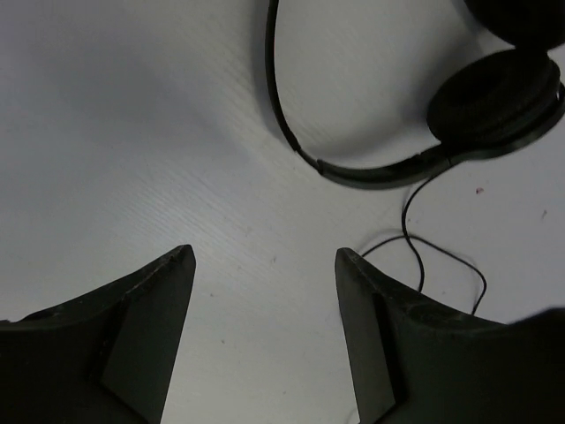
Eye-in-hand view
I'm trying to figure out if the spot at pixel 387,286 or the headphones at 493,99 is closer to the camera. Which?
Should be the spot at pixel 387,286.
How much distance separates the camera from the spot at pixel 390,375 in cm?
That's 7.8 centimeters.
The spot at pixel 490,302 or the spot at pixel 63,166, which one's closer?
I'd say the spot at pixel 63,166.
